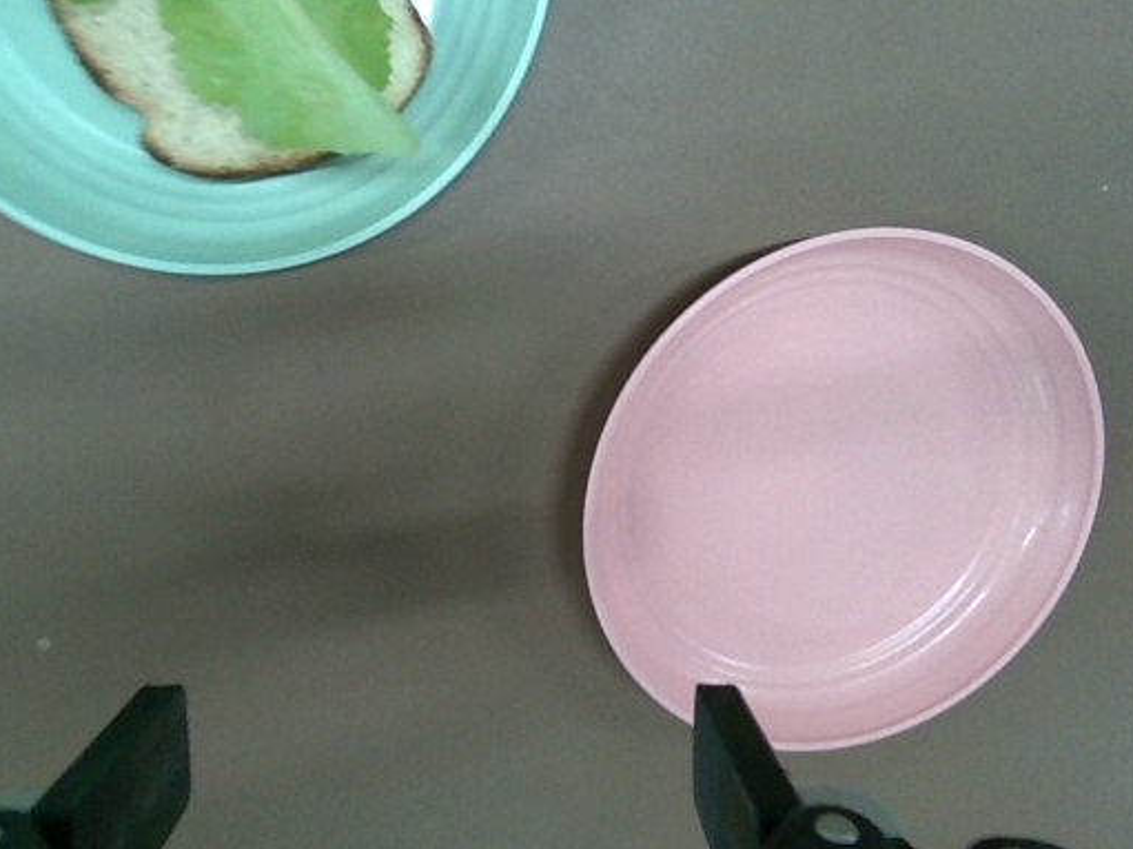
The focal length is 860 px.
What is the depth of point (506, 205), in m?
0.286
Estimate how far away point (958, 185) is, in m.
0.307
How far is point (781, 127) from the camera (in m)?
0.293
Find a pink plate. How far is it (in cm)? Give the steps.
Position in the image: (845, 488)
Opposite edges: (642, 689), (1041, 291)
Apparent size = √((1041 − 642)² + (689 − 291)²) = 564 px
True size ≈ 19.6 cm
Distance from the camera = focal length × true size ÷ apparent size = 860 × 19.6 ÷ 564 = 29.9 cm
